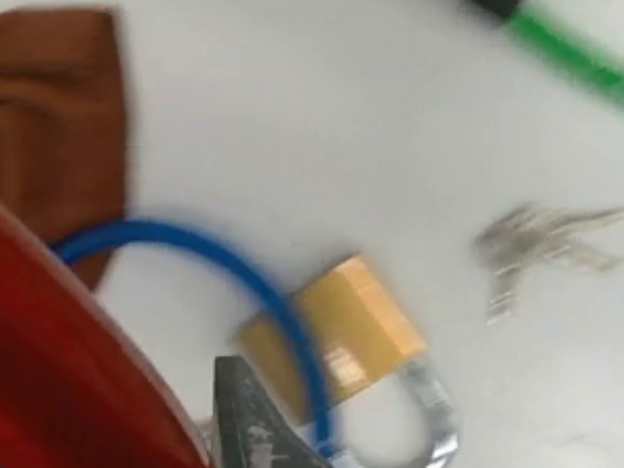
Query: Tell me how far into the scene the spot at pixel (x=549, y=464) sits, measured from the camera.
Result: About 40.6 cm.
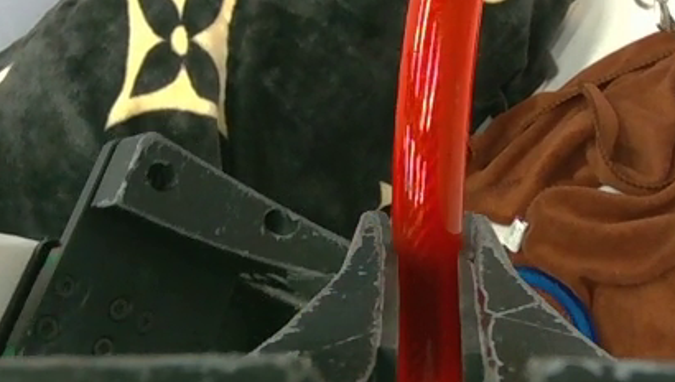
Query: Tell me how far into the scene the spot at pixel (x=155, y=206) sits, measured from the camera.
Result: About 18.0 cm.
